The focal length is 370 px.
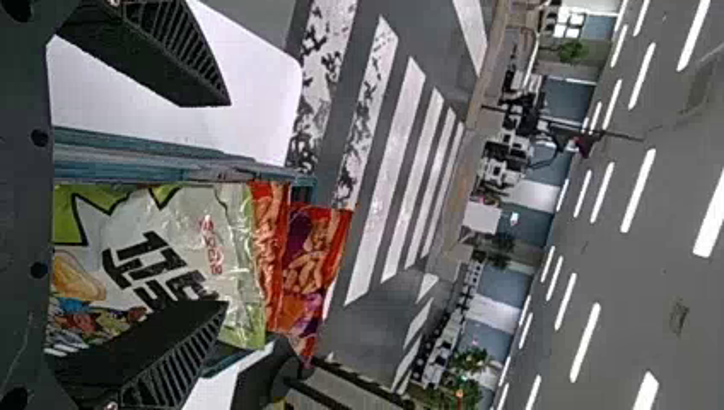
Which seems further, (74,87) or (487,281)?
(487,281)

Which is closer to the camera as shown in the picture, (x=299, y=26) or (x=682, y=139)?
(x=299, y=26)

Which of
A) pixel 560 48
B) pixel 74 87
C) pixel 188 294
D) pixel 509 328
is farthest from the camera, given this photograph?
pixel 509 328

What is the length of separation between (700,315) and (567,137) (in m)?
3.36

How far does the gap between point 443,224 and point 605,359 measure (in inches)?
120.32

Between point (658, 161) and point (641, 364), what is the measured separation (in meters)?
2.79

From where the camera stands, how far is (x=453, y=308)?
13614mm

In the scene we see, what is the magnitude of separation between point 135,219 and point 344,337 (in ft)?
11.81

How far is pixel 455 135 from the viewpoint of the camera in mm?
5628

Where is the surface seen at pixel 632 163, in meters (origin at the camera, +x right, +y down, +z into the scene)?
(4.450, -0.661, 6.041)

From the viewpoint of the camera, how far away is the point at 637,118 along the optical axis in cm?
642.3

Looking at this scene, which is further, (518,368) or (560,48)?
(560,48)

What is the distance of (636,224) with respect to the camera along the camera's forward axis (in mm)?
5008

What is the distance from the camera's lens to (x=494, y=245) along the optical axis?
14004 millimetres

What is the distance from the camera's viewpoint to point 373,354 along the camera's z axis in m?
4.86

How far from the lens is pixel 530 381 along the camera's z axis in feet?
27.33

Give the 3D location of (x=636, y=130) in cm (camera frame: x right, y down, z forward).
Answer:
(468.5, -124.4, 628.0)

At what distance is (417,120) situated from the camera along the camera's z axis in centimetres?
372.2

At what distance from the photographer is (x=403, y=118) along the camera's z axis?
3322 mm

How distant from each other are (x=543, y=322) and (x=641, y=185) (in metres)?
5.11

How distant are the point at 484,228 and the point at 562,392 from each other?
3.68m

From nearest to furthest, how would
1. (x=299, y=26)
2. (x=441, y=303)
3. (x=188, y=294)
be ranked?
(x=188, y=294) < (x=299, y=26) < (x=441, y=303)

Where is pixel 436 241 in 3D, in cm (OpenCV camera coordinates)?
(131.6, 68.5, 659.7)
